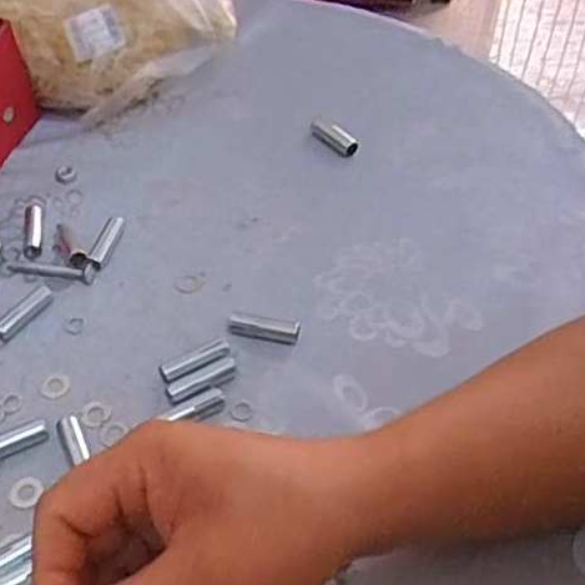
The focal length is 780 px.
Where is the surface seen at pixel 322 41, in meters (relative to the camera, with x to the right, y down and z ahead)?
(0.023, -0.201, 0.643)

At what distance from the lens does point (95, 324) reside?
0.447m

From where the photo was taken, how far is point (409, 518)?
0.293 m

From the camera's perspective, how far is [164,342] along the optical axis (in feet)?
1.434

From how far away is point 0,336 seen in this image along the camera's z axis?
1.437 ft

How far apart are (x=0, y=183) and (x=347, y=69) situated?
0.271 m

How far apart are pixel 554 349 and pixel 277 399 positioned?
140mm

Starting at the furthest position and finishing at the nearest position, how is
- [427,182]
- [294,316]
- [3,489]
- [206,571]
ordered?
[427,182] → [294,316] → [3,489] → [206,571]

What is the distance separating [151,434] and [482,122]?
15.63 inches

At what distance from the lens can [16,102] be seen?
1.791ft

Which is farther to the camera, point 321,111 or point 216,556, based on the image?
point 321,111

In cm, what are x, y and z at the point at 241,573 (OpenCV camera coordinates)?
(-1.7, 9.3, 25.6)

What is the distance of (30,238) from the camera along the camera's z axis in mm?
487

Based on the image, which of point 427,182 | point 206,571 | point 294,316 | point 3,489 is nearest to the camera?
point 206,571

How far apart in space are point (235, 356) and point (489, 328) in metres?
0.144

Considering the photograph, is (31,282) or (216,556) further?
(31,282)

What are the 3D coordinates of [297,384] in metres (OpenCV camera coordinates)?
(0.002, 0.050, 0.421)

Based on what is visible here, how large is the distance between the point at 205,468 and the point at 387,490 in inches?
2.66

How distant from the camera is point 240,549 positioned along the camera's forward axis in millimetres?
257

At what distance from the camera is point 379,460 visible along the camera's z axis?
29.3 centimetres

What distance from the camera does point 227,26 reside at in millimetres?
590

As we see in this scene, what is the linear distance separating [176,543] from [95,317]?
0.215 metres

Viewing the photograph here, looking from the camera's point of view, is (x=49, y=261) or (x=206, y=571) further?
(x=49, y=261)
